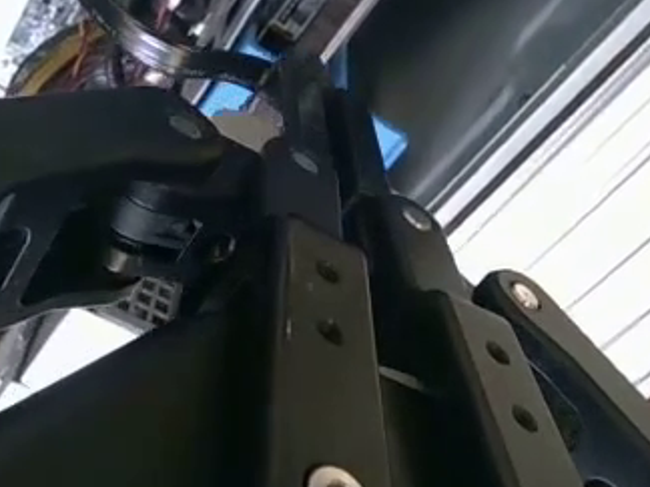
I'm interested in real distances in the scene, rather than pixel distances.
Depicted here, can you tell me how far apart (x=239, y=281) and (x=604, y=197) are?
1.143ft

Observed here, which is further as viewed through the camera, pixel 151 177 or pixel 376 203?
pixel 376 203

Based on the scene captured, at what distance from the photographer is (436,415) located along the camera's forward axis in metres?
0.09

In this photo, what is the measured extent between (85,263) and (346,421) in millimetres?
47

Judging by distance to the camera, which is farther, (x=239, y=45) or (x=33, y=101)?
(x=239, y=45)

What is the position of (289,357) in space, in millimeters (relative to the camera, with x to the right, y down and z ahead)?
(-4, 11, 80)

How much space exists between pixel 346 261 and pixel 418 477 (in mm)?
27

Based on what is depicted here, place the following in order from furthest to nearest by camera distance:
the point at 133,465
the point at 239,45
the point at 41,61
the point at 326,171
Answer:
the point at 41,61, the point at 239,45, the point at 326,171, the point at 133,465

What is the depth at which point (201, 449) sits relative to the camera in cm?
7.6

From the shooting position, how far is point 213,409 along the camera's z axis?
8.0 centimetres

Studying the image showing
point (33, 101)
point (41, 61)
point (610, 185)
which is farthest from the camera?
point (610, 185)

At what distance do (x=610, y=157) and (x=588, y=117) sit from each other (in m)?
0.03

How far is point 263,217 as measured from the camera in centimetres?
10.3

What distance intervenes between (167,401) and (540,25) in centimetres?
17.2

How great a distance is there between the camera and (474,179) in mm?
205

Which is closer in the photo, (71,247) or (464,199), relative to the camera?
(71,247)

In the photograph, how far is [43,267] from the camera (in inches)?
4.03

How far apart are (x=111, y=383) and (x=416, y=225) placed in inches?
2.47

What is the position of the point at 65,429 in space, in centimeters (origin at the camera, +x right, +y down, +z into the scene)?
(-2.2, 1.6, 6.9)

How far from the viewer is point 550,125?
193 mm

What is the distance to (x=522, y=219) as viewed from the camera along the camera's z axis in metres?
0.42

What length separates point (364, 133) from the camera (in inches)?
5.75

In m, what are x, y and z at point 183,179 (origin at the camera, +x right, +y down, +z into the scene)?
(-0.019, -0.009, 0.108)
